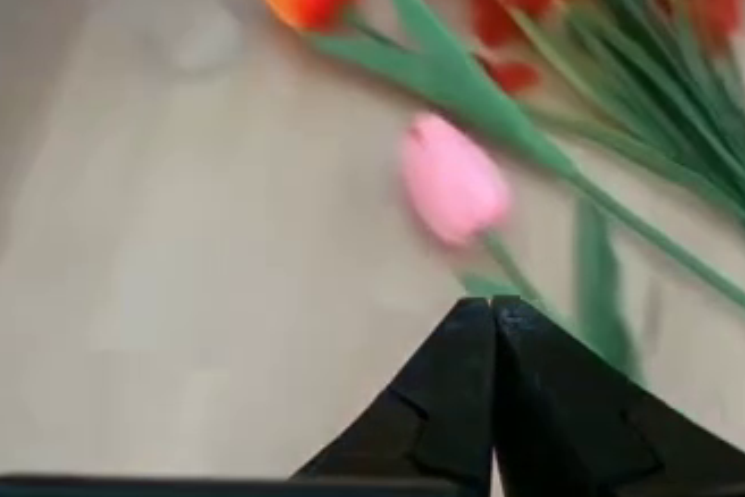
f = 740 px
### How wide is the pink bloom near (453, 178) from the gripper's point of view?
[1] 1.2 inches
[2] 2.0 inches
[1]

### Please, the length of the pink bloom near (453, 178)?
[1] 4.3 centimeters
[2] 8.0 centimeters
[1]

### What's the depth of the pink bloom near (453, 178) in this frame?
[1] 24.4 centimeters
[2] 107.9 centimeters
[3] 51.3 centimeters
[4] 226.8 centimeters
[1]

